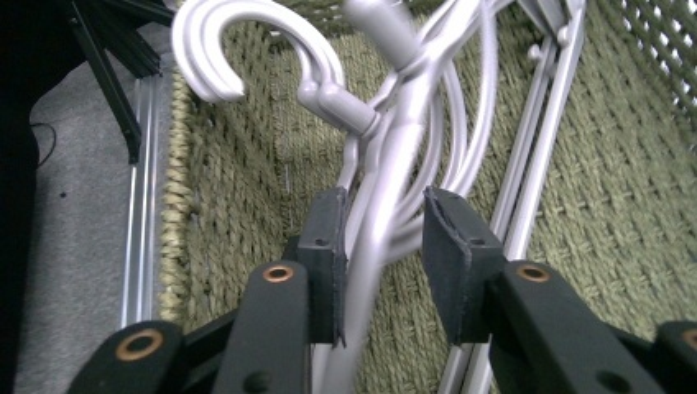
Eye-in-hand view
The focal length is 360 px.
Which is closer to where the photo was taken from, the surface at (464, 240) or the surface at (411, 260)?
Options: the surface at (411, 260) | the surface at (464, 240)
the surface at (464, 240)
Between the surface at (628, 230) and the surface at (513, 311), which is further from where the shot was taken?
Options: the surface at (513, 311) | the surface at (628, 230)
the surface at (628, 230)
the depth at the surface at (604, 61)?
Options: 34.0 cm | 22.9 cm
22.9 cm
Tell me the distance from the camera to the surface at (513, 343).
Options: 9.7 cm | 6.7 cm
6.7 cm
Find the distance between the surface at (668, 137) and the camera.
Options: 20.4 cm | 29.1 cm
20.4 cm
Measure how far the surface at (464, 240) and the surface at (411, 260) are from each other.
Options: 3.4 cm | 13.1 cm | 6.7 cm
13.1 cm
